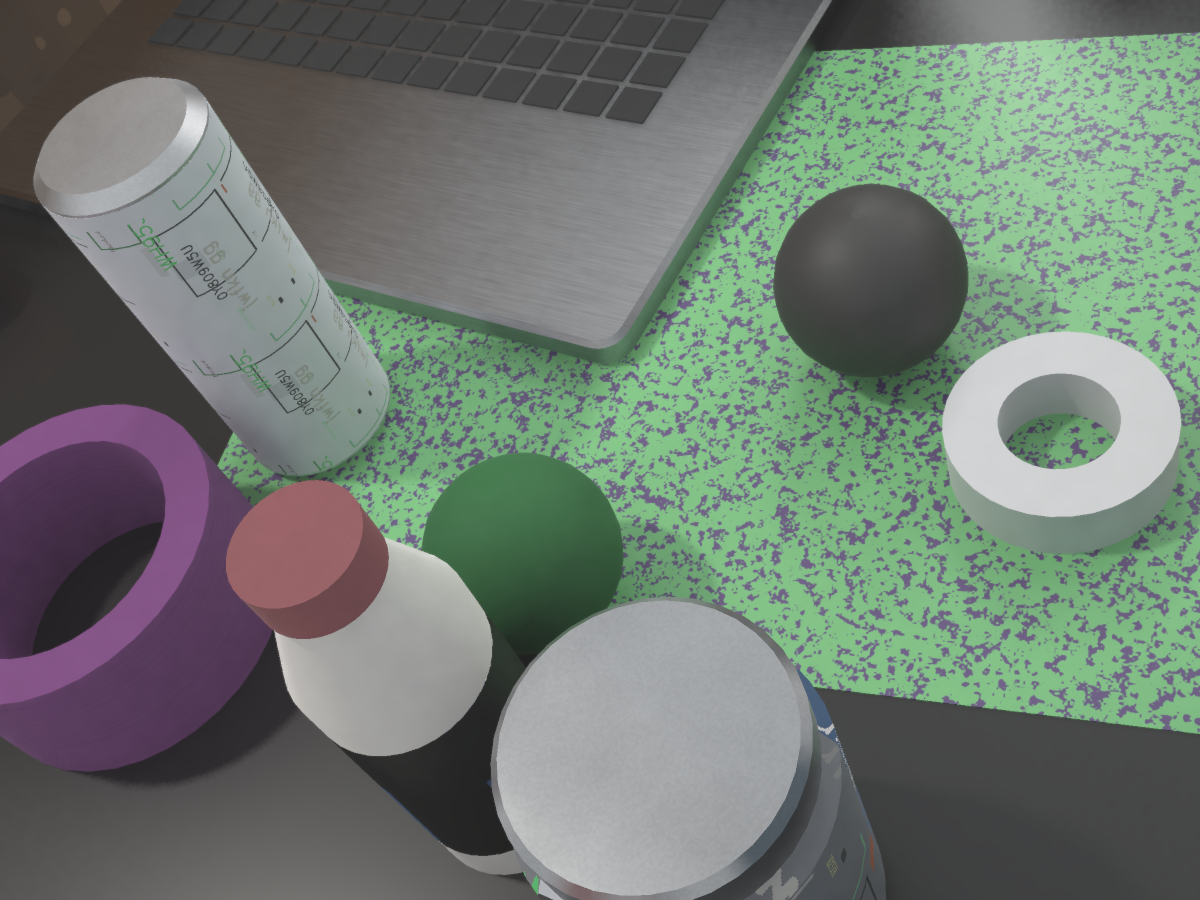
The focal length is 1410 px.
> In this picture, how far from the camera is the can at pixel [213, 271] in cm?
39.7 cm
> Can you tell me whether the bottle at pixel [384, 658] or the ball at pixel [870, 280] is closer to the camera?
the bottle
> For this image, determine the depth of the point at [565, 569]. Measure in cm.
37.2 cm
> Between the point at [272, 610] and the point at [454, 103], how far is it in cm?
32.1 cm
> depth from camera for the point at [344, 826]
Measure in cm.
39.7 cm
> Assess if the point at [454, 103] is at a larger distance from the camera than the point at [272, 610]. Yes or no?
yes
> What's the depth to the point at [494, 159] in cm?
52.4 cm
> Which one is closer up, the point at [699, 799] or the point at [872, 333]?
the point at [699, 799]
